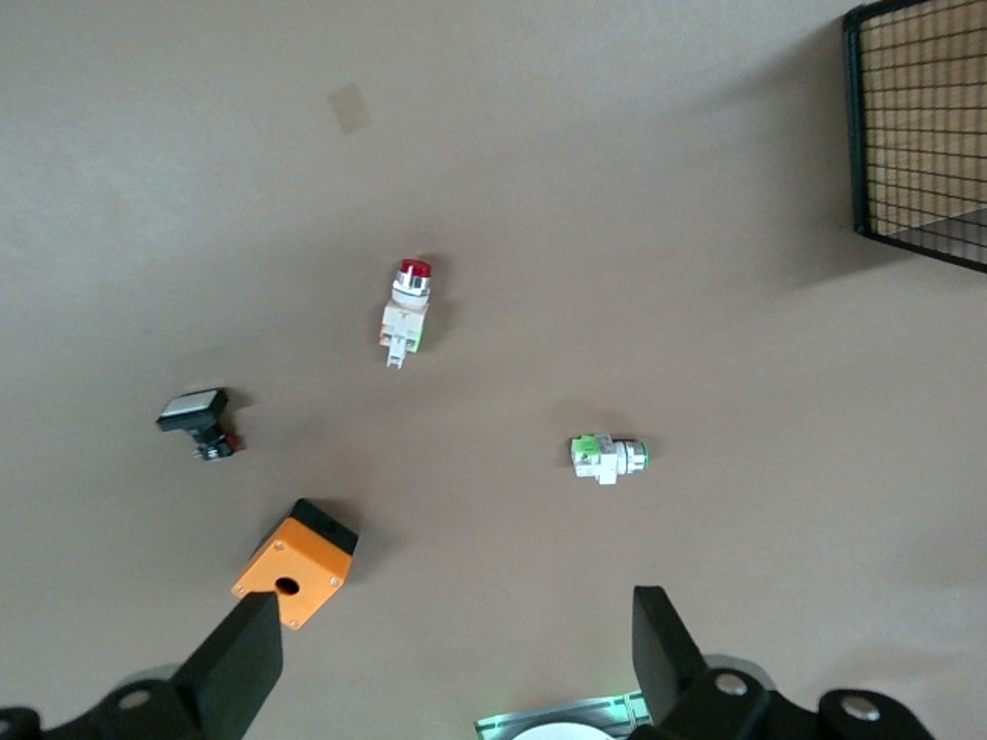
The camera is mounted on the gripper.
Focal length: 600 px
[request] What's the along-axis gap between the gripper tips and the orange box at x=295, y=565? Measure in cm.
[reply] About 34.1 cm.
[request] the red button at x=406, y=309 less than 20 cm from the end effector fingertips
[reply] No
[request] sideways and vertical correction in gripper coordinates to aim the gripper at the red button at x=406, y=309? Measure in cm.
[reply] To line the gripper up with the red button at x=406, y=309 in its own frame, it should move 6.1 cm to the left and 8.8 cm up.
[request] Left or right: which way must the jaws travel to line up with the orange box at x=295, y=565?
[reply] Left, no doubt.
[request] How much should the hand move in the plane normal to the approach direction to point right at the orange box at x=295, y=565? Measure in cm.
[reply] Move the gripper 16.6 cm to the left and 13.1 cm down.
